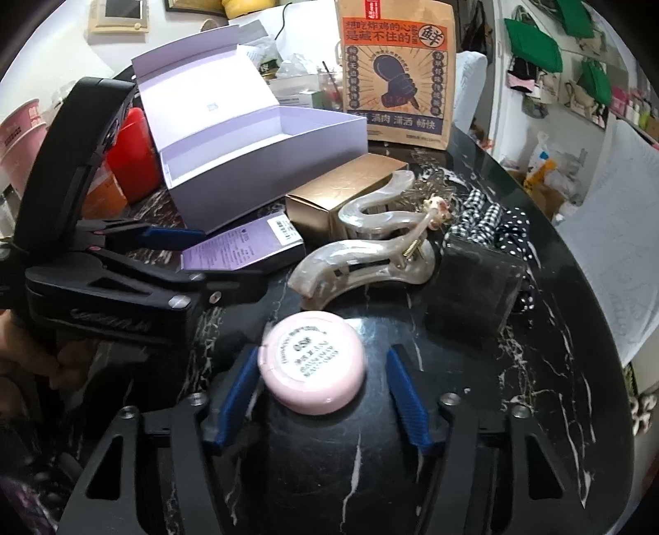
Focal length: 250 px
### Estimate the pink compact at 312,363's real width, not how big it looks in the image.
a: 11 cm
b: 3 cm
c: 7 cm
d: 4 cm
d: 4 cm

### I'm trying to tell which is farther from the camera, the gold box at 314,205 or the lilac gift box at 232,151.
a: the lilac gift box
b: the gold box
a: the lilac gift box

